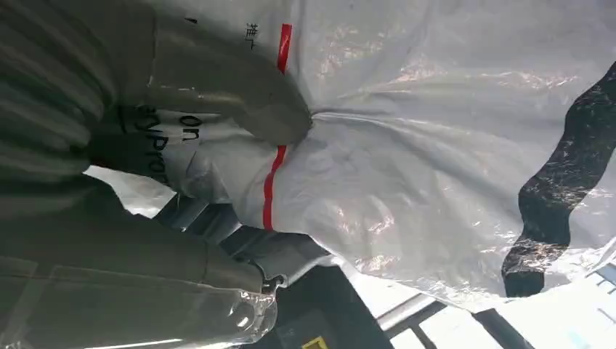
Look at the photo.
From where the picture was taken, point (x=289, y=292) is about 323 mm away.
